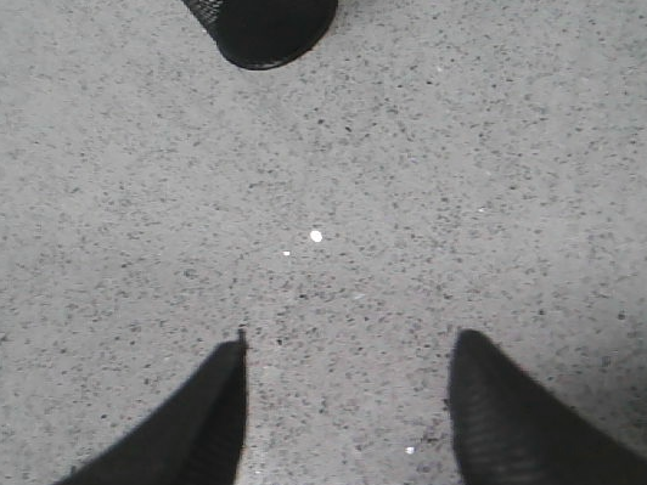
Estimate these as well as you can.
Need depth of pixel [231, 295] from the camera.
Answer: It's about 309 millimetres away.
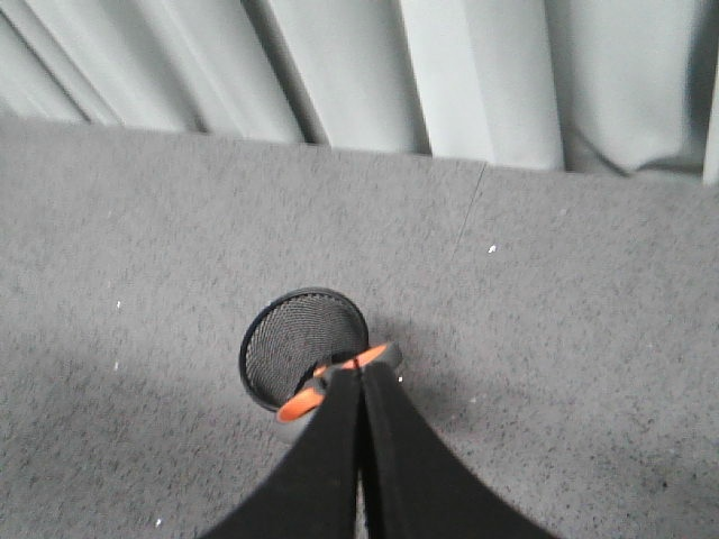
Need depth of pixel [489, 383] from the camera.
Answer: It's about 413 millimetres away.
